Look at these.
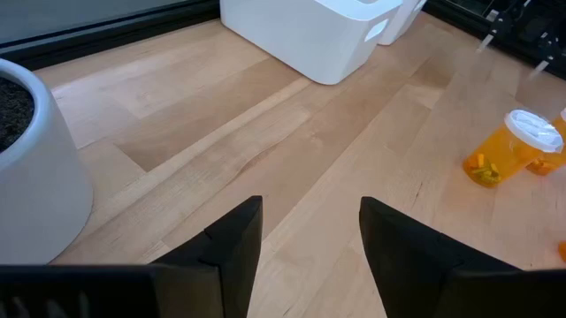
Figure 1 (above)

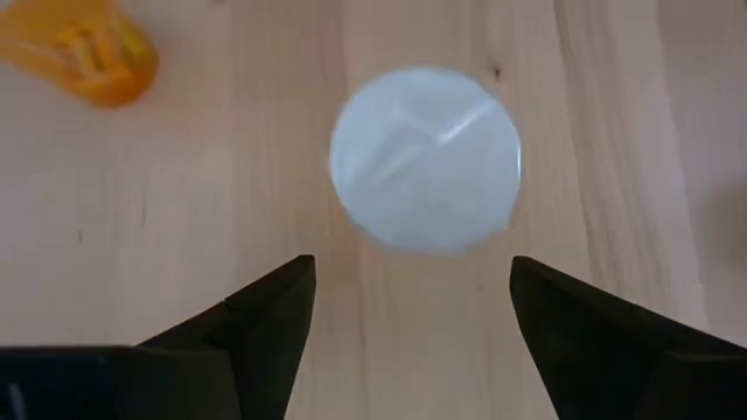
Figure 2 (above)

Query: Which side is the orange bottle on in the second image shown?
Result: Left
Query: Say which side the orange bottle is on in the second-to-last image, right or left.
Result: Right
